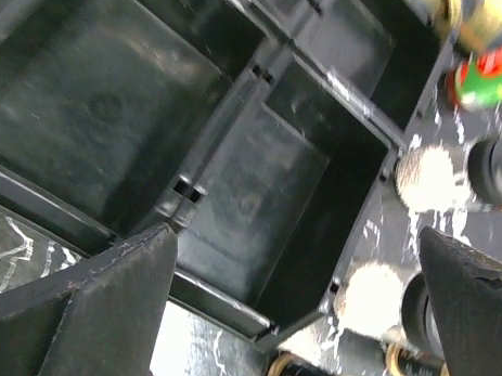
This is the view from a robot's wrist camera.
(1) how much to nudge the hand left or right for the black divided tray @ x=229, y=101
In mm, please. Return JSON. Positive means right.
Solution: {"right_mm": -45}
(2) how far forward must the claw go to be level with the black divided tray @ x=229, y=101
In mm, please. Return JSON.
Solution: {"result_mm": 117}
